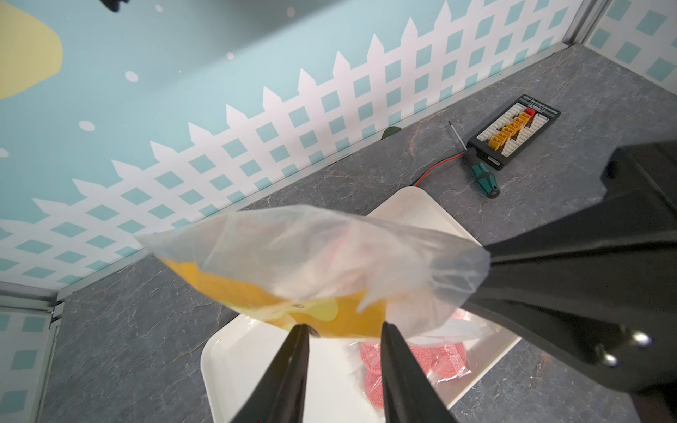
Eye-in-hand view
Question: How far apart sideways are the gripper tips and the connector board near (512, 131), and in what direction (inches)?
Answer: right by 11.0 inches

Question: Sideways adjustment for the screwdriver near (480, 172) (inches)?
Answer: right by 8.4 inches

Question: Along the tool's pointing axis, how far past the tip is the screwdriver near (480, 172) (inches)?
Answer: approximately 11.3 inches

Question: What forward distance along the tool axis separates the fingertips from the connector board near (512, 131) (inches)?
Answer: approximately 13.1 inches

Question: Where does the connector board near (512, 131) lie vertically with respect to the gripper's line of approach, according to the wrist camera (inches)?
Answer: up by 0.6 inches

